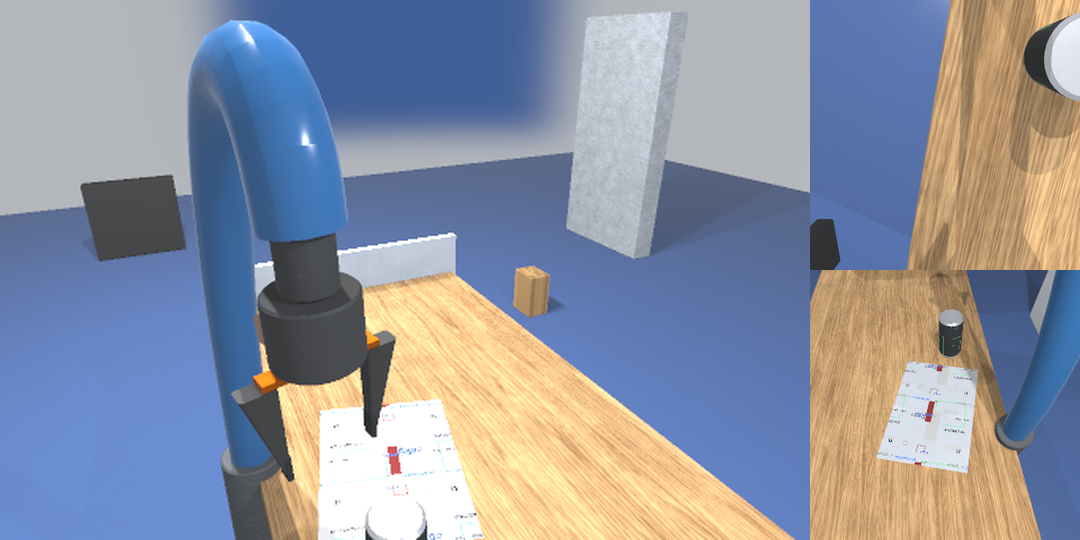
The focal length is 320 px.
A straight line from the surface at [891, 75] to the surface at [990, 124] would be 68.8 cm long.
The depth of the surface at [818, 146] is 108.1 cm.
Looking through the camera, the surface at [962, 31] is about 34.8 cm away.
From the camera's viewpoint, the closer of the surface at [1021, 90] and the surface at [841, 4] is the surface at [1021, 90].
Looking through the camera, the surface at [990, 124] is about 36.9 cm away.
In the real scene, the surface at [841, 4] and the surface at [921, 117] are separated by 39.3 cm, point to point.
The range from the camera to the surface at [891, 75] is 100.2 cm.
